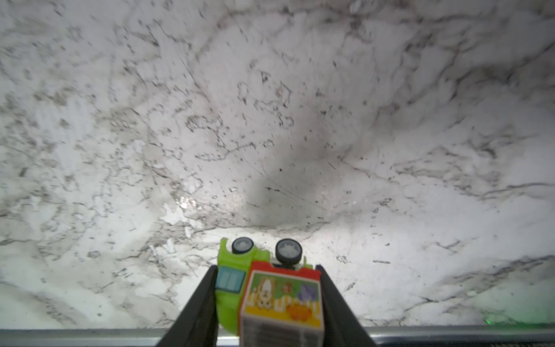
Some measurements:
The surface at [165, 303] appears at a camera distance of 156 mm.
Compared with the surface at [367, 101], the surface at [190, 190] is farther from the lens by 20 mm.
Relative to the camera, the surface at [370, 230] sits at a depth of 129 mm.
In camera coordinates, the surface at [69, 72] has a depth of 114 mm.
